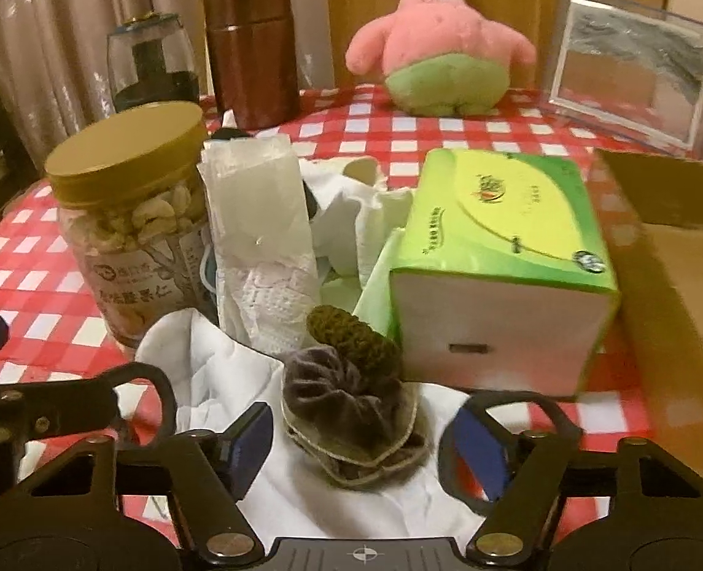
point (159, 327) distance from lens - 22 cm
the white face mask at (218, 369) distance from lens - 21 cm
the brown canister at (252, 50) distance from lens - 50 cm
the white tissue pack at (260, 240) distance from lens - 23 cm
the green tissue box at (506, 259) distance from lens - 18 cm
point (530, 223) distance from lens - 20 cm
